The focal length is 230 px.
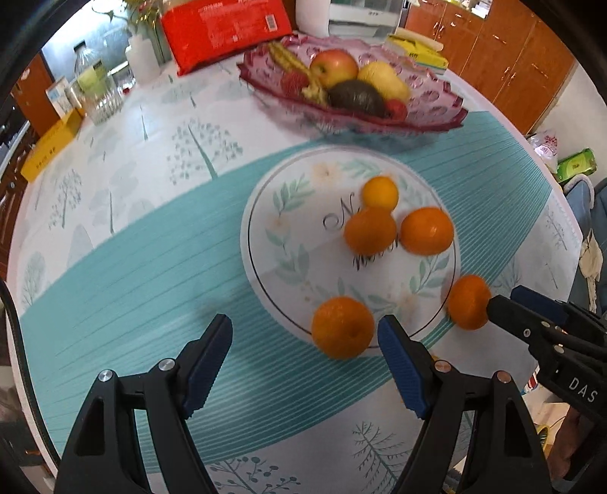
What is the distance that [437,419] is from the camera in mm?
47

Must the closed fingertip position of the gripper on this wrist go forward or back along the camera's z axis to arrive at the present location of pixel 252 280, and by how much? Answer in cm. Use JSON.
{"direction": "forward", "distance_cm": 4.4}

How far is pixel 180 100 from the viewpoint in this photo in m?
0.268

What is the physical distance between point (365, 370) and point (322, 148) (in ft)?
0.696

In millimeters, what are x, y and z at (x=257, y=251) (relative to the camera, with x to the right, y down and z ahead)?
(-36, -5, 183)

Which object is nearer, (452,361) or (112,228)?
(452,361)

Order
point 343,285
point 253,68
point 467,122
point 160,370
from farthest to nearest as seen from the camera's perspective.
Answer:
point 467,122
point 253,68
point 343,285
point 160,370

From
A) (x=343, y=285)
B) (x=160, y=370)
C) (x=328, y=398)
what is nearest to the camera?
(x=160, y=370)

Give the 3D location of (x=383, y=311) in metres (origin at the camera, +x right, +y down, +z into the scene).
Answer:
(0.063, 0.041, 0.169)

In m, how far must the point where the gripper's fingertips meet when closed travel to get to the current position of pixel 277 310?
0.041

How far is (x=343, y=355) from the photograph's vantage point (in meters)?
0.133

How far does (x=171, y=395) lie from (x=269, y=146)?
0.234m

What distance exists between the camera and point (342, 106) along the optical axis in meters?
0.206

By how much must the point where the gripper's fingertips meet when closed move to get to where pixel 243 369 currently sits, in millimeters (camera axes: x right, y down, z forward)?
(-42, 45, 20)

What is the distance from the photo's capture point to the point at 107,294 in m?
0.162

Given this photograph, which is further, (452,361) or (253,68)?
(253,68)

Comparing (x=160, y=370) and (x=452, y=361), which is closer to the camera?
(x=160, y=370)

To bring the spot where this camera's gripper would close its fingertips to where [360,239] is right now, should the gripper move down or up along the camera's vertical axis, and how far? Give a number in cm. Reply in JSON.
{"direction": "up", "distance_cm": 4.8}

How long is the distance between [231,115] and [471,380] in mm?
330

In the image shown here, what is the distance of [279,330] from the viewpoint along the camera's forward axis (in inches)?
6.38

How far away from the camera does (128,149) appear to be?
0.229 meters

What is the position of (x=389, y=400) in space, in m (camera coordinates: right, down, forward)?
(0.066, 0.108, 0.144)

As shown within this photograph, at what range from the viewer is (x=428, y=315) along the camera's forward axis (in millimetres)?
169

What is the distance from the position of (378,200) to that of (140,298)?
0.217m

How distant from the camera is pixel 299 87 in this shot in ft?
0.701

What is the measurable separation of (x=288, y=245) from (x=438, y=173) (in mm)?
196

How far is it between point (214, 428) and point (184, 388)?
11.1 cm
